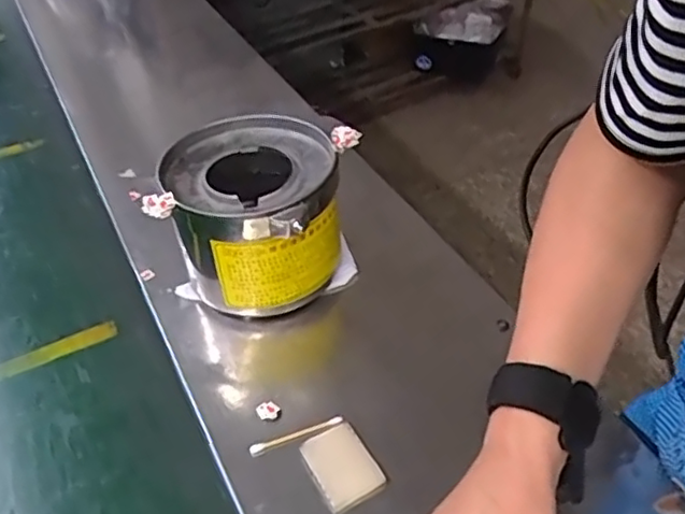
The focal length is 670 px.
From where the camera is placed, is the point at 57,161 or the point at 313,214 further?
the point at 57,161

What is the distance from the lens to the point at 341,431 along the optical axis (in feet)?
1.56

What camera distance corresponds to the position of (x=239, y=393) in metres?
0.51

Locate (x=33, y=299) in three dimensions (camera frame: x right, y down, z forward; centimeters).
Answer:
(-28.6, 3.9, 62.4)

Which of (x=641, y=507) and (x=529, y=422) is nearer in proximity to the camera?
(x=529, y=422)

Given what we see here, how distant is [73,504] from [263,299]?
0.20 meters

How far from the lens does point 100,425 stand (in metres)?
0.53

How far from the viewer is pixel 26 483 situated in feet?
1.60

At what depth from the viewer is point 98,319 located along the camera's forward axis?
60.5cm

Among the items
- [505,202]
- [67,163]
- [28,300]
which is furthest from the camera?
[505,202]

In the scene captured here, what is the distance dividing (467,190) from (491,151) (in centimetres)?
18.8

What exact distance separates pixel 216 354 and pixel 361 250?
16.6cm

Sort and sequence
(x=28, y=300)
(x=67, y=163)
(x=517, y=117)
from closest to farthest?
(x=28, y=300), (x=67, y=163), (x=517, y=117)

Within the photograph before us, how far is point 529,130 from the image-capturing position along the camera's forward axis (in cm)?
211.8

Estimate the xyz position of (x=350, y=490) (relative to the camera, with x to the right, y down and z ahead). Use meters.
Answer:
(0.005, 0.154, 0.443)

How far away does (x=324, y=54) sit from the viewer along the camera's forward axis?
1987 mm

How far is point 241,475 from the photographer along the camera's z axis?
457mm

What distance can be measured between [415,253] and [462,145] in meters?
1.44

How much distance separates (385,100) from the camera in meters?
1.95

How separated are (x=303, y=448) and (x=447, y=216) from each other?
1.32m

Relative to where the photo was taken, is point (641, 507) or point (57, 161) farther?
point (57, 161)

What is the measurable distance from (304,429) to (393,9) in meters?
1.58

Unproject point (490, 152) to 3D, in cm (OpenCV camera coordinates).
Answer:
(44.0, -31.1, 199.8)
